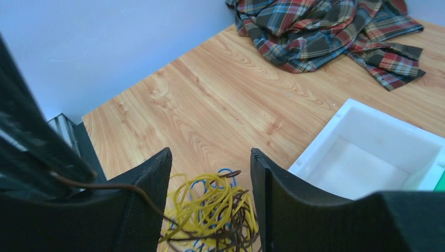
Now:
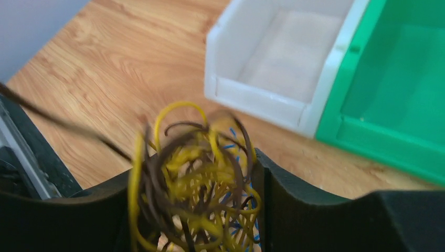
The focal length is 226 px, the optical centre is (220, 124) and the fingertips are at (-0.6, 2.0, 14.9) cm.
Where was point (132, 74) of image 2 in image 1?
[199, 151]
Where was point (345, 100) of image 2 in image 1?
out of view
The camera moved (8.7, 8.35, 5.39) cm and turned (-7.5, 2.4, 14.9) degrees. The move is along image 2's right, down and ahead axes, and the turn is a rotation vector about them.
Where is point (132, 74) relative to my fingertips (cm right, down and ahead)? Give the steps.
Match in image 1: (199, 151)
Lens distortion: small
Without the rotation = (199, 151) rotated by (7.5, -2.4, -14.9) degrees = (194, 127)
Shift in x = 194 - 132 = 62 px
Pixels from centre = 194 - 220 = -26 px
Depth = (focal length · move right - pixels from centre · move ahead) / shift = (226 · 8.7 - (-26) · 5.39) / 62 = (1966.2 - (-140.14)) / 62 = 2106.34 / 62 = 34.0 cm
Right of the camera = (x - centre x) · depth / focal length = (132 - 220) · 34.0 / 226 = -13.2 cm
Down from the camera = (y - centre y) · depth / focal length = (74 - 124) · 34.0 / 226 = -7.5 cm
Offset = (right, down, depth) - fingertips = (-13.2, -7.5, 34.0) - (-0.6, 2.0, 14.9) = (-12.6, -9.5, 19.1) cm
Is that point where the fingertips would close? no
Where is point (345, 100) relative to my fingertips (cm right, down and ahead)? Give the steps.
Match in image 1: out of view, so can't triangulate
Depth by eye ≈ 17.2 cm
Right of the camera = (x - centre x) · depth / focal length = (345 - 220) · 17.2 / 226 = 9.5 cm
Down from the camera = (y - centre y) · depth / focal length = (100 - 124) · 17.2 / 226 = -1.8 cm
Offset = (right, down, depth) - fingertips = (9.5, -1.8, 17.2) - (-0.6, 2.0, 14.9) = (10.1, -3.8, 2.3) cm
Is that point where the fingertips would close? no
